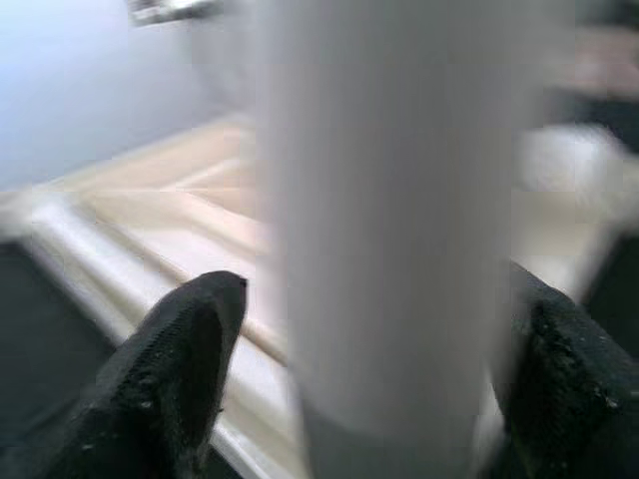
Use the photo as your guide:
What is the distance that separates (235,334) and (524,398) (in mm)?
58

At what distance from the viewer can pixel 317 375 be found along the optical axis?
0.071 metres

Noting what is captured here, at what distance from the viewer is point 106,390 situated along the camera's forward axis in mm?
58

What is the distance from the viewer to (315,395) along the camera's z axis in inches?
2.93

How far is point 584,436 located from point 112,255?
0.323 metres

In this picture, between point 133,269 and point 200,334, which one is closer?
point 200,334

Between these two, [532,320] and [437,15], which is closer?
[437,15]

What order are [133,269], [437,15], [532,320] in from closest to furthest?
[437,15] → [532,320] → [133,269]

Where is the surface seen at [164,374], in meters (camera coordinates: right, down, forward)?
(-0.024, 0.022, 0.063)

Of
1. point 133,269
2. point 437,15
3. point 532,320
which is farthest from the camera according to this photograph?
point 133,269

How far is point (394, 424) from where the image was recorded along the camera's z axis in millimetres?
67

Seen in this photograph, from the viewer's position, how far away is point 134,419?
0.057m

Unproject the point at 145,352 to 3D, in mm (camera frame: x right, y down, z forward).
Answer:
(-28, 18, 63)

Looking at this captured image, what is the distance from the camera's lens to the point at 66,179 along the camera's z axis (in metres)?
0.453

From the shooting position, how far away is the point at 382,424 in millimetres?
67

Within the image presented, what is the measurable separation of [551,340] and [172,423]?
0.063 metres

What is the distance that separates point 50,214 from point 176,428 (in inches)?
14.96

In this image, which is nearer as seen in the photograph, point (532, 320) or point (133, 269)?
point (532, 320)

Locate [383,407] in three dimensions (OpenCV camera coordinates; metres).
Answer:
(0.010, 0.028, 0.066)

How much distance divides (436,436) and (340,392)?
0.061 ft

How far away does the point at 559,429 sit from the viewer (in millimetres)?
65

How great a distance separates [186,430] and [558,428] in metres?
0.060

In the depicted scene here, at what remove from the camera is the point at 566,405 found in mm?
64
